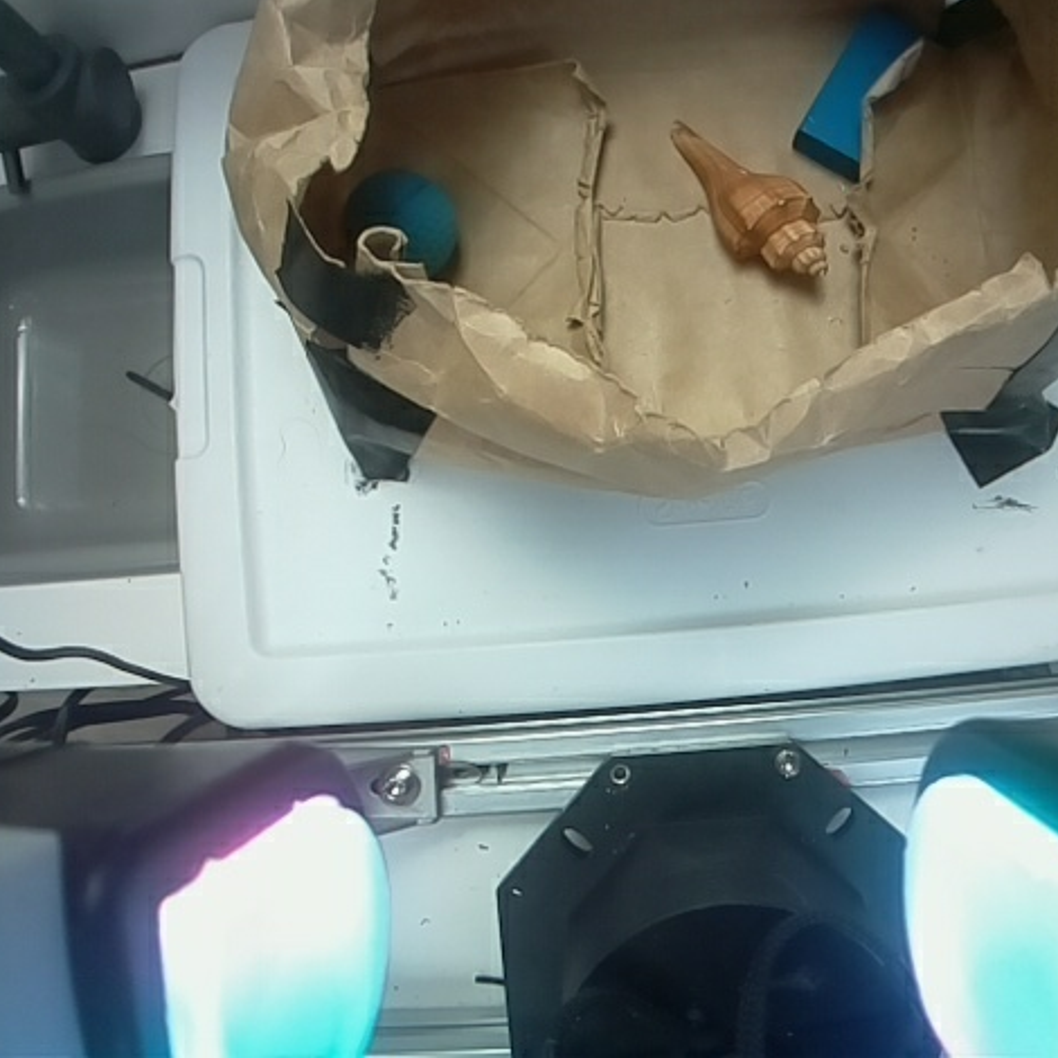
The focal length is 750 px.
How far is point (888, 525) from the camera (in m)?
0.28
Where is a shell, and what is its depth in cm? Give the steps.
Location: (752, 203)
Edge pixels: (725, 247), (761, 175)
Size in the image = √((761 − 725)² + (247 − 175)²) = 80 px
Real size ≈ 2.9 cm
Distance from the camera = focal length × real size / size in the image = 750 × 2.9 / 80 = 27.2 cm
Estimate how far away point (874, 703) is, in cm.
27.9
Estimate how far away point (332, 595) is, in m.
0.29
